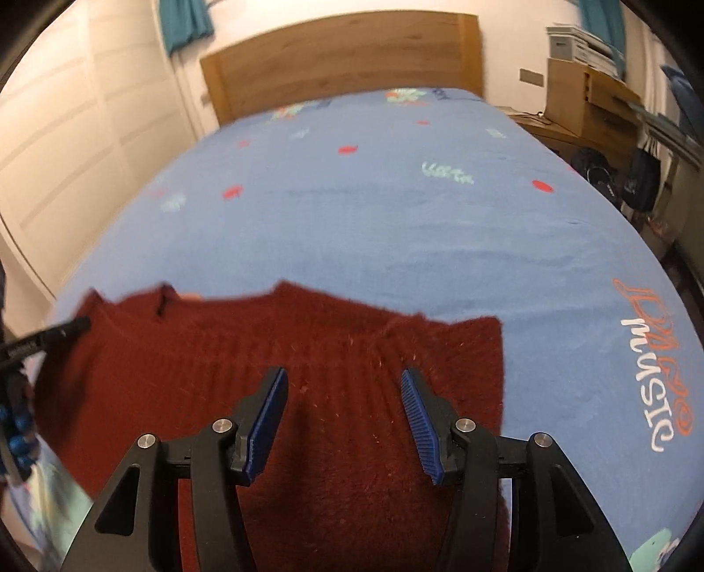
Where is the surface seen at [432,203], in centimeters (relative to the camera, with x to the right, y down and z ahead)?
(11.0, -12.8, 32.8)

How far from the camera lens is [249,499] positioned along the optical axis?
111 millimetres

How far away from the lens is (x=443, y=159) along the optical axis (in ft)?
1.386

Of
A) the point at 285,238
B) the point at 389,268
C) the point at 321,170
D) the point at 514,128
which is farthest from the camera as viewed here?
the point at 514,128

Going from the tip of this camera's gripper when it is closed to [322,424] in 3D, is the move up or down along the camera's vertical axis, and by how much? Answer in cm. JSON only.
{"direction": "down", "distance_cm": 3.2}

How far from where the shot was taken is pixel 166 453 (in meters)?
0.062

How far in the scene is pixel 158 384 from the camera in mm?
170

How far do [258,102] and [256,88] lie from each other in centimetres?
9.7

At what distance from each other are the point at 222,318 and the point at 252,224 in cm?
17.8

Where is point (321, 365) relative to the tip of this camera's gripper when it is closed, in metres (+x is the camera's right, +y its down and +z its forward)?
(-0.017, 0.004, 0.039)

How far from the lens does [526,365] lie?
173mm

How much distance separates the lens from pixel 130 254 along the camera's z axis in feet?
1.270

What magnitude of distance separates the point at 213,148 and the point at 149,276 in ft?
2.383

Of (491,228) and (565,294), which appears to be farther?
(491,228)

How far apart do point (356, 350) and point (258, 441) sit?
107mm

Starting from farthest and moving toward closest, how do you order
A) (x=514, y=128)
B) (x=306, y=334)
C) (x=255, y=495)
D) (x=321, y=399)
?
(x=514, y=128), (x=306, y=334), (x=321, y=399), (x=255, y=495)

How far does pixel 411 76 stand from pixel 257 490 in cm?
161.8

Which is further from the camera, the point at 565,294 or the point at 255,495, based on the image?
the point at 565,294

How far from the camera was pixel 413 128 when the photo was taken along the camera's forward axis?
1.885 feet

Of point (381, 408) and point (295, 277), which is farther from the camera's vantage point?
point (295, 277)

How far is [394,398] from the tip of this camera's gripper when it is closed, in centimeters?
3.5

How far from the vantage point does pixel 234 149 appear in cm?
69.1

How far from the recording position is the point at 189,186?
1.766 ft

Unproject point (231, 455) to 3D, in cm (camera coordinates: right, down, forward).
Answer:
(-3.4, 4.5, 6.6)

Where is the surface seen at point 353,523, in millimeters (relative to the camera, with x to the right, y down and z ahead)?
(3, 107, 99)

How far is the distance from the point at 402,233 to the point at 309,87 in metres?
1.396

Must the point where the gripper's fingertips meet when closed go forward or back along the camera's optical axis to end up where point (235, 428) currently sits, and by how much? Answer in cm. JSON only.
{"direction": "back", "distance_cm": 5.6}
